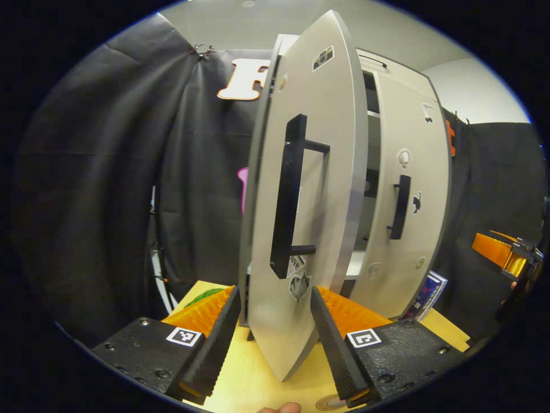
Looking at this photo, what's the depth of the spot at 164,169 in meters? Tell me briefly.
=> Close to 0.630 m.
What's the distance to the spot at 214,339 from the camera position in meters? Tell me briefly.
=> 0.064 m, roughly.
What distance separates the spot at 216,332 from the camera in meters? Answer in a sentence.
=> It's roughly 0.070 m from the lens.
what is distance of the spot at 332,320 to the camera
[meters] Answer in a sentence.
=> It's about 0.083 m away.
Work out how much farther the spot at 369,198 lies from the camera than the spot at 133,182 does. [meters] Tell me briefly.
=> Estimated 0.155 m.
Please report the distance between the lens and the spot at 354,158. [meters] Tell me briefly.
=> 0.118 m, roughly.
